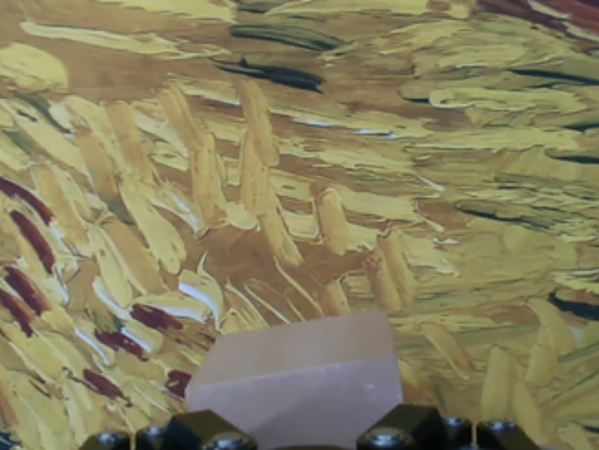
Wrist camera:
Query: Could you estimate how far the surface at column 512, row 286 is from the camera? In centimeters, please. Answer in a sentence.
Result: The camera's distance to the surface at column 512, row 286 comes out to 40 cm.
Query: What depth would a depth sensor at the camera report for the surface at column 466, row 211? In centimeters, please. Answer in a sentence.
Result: From the lens, the surface at column 466, row 211 is about 39 cm away.
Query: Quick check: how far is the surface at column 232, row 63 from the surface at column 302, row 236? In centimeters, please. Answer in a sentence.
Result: distance from the surface at column 232, row 63 to the surface at column 302, row 236 is roughly 9 cm
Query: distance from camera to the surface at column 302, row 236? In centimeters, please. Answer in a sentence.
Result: The camera sees the surface at column 302, row 236 at a depth of 39 cm.
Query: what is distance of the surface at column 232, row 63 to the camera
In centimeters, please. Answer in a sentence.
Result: The surface at column 232, row 63 has a depth from the camera of 39 cm.
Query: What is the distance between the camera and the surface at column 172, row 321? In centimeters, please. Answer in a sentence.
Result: From the lens, the surface at column 172, row 321 is about 40 cm away.
